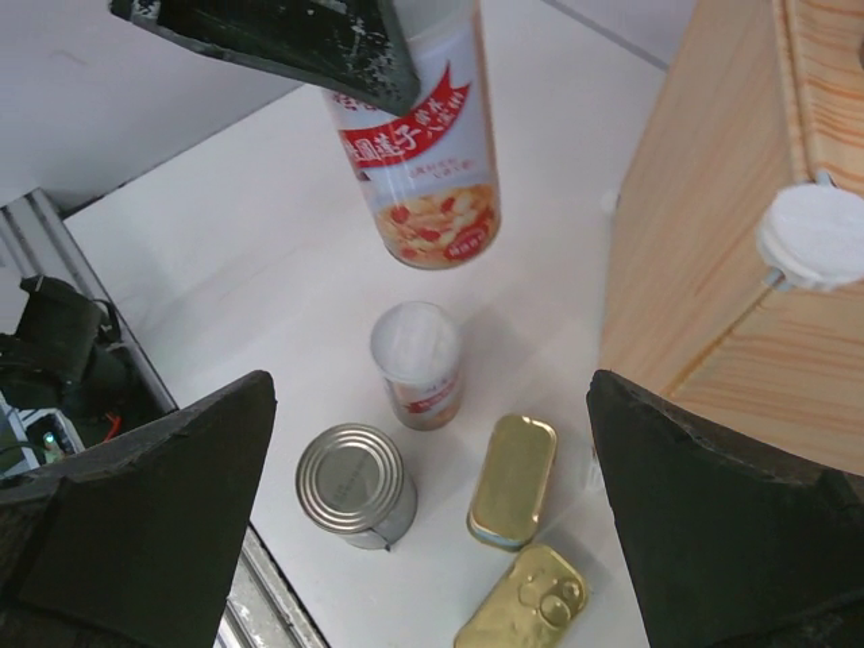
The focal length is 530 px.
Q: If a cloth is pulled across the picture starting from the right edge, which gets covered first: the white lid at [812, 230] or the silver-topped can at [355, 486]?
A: the white lid
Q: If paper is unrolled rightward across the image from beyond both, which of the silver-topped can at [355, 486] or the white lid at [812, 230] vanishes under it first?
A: the silver-topped can
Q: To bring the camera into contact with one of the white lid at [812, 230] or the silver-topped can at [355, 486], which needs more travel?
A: the silver-topped can
